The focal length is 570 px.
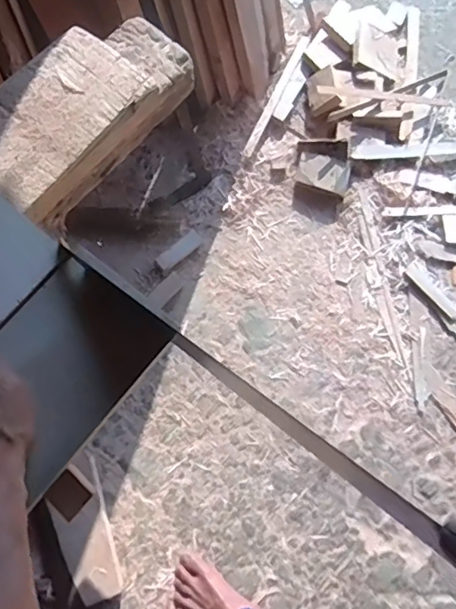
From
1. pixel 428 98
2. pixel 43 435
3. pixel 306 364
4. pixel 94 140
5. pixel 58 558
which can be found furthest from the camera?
pixel 428 98

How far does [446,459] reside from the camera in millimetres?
1226

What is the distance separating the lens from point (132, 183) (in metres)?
1.328

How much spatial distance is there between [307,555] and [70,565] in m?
0.446

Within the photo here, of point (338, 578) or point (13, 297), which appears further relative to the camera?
point (338, 578)

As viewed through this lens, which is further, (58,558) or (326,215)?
(326,215)

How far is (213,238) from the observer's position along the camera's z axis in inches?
51.35

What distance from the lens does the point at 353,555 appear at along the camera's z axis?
45.92 inches

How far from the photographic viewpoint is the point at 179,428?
1.207 m

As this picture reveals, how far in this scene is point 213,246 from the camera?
1.300m

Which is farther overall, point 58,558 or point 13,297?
point 58,558

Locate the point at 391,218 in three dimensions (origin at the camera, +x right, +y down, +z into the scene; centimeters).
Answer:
(37.2, -20.2, 133.8)

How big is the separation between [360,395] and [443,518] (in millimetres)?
267

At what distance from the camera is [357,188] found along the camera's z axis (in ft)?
4.396

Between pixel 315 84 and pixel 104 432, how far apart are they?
939 millimetres

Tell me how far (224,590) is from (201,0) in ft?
3.655

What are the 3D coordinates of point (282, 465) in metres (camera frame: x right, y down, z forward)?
(0.106, 0.318, 1.200)

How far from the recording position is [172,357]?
1241 mm

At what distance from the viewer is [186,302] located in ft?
4.158

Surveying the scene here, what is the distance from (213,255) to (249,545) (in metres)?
0.590

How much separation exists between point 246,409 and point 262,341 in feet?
0.486

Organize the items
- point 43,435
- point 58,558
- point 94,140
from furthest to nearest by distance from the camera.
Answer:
point 58,558 > point 94,140 > point 43,435

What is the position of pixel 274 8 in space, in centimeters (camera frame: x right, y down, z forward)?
(10.9, -69.6, 130.4)
